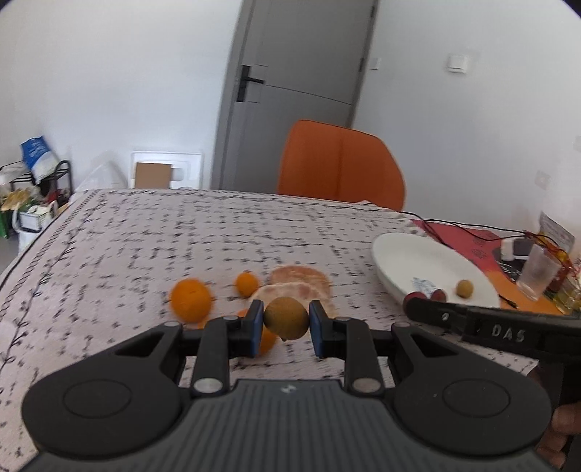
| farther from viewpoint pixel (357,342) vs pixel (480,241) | pixel (480,241) |
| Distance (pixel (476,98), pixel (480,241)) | 0.63 metres |
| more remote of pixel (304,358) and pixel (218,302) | pixel (218,302) |
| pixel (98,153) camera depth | 1.34 metres |
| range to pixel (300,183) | 0.74 metres |
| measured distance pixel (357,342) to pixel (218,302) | 0.20 metres |
